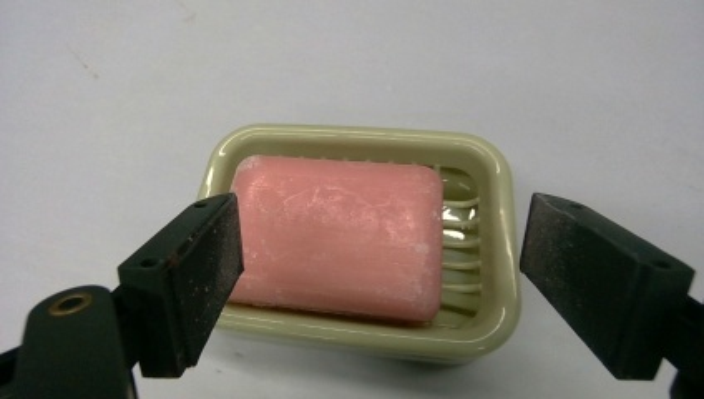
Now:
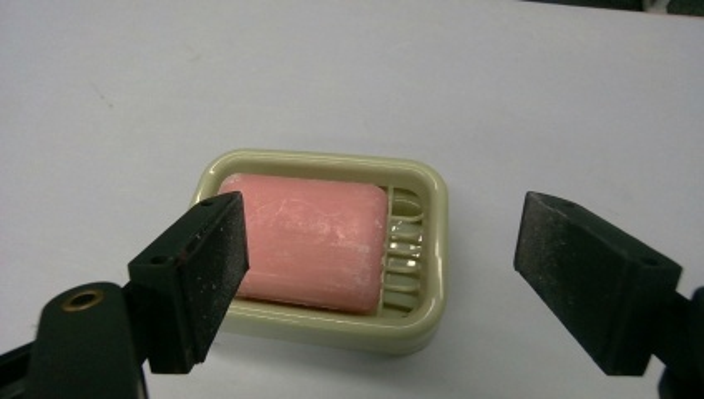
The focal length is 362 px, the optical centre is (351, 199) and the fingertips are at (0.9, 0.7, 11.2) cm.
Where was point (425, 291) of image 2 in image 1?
[493, 295]
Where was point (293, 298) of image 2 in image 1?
[334, 309]
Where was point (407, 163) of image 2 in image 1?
[461, 138]
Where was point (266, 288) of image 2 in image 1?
[302, 299]
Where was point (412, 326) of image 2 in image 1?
[479, 341]
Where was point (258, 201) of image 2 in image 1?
[284, 191]
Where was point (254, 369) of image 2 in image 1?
[285, 383]
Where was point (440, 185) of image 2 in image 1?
[502, 164]
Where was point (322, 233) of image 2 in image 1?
[369, 229]
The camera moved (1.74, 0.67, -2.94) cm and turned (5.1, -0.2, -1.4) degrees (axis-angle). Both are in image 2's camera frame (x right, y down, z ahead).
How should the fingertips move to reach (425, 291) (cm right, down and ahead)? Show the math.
In image 1: (493, 295)
Lens distortion: small
Corrected for the turn = (493, 295) rotated by (-5.1, 0.2, 1.4) degrees = (496, 334)
Parallax in x = 496 − 425 = 71 px
Pixels from centre = 496 − 351 = 145 px
Depth = (focal length × move right − pixels from centre × move ahead) / parallax = (362 × 1.74 − 145 × (-2.94)) / 71 = (629.88 − (-426.3)) / 71 = 1056.18 / 71 = 14.9 cm
Right of the camera = (x − centre x) × depth / focal length = (425 − 351) × 14.9 / 362 = 3.0 cm
Down from the camera = (y − centre y) × depth / focal length = (291 − 199) × 14.9 / 362 = 3.8 cm
From the fingertips = (right, down, depth) − fingertips = (3.0, 3.8, 14.9) − (0.9, 0.7, 11.2) = (2.1, 3.1, 3.7) cm
Would closing now pinch that exact spot? no
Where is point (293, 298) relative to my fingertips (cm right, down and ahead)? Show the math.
In image 1: (334, 309)
Lens distortion: small
Corrected for the turn = (334, 309) rotated by (-5.1, 0.2, 1.4) degrees = (332, 345)
Parallax in y = 345 − 298 = 47 px
Pixels from centre = 345 − 199 = 146 px
Depth = (focal length × move down − pixels from centre × move ahead) / parallax = (362 × 0.67 − 146 × (-2.94)) / 47 = (242.54 − (-429.24)) / 47 = 671.78 / 47 = 14.3 cm
Right of the camera = (x − centre x) × depth / focal length = (293 − 351) × 14.3 / 362 = -2.3 cm
Down from the camera = (y − centre y) × depth / focal length = (298 − 199) × 14.3 / 362 = 3.9 cm
From the fingertips = (right, down, depth) − fingertips = (-2.3, 3.9, 14.3) − (0.9, 0.7, 11.2) = (-3.2, 3.2, 3.1) cm
Would closing now pinch that exact spot? no
